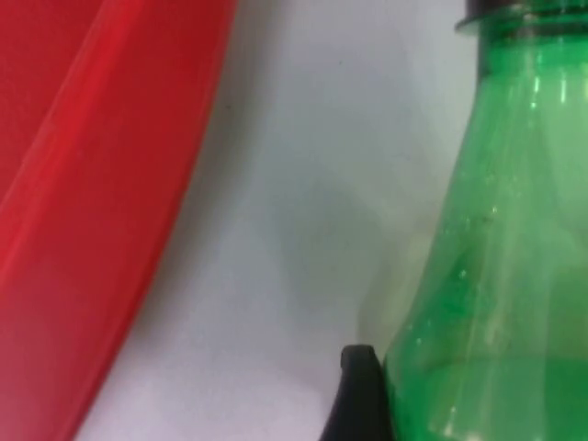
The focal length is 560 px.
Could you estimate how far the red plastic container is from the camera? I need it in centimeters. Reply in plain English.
Roughly 9.2 centimetres from the viewpoint.
